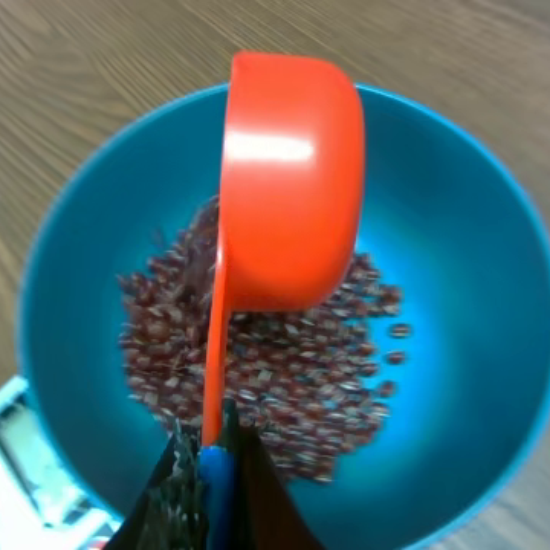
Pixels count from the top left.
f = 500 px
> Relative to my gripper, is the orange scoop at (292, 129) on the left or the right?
right
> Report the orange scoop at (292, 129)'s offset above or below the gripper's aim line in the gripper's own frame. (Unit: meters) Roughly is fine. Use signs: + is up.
0.06
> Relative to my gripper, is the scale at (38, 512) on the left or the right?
left
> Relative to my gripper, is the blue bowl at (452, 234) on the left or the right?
right
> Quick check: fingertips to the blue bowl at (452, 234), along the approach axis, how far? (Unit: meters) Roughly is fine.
0.10
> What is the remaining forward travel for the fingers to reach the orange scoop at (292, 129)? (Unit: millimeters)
33
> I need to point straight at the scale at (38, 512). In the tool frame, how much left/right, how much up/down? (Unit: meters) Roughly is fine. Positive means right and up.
(-0.08, -0.11)
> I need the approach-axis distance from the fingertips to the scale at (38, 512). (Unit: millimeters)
79
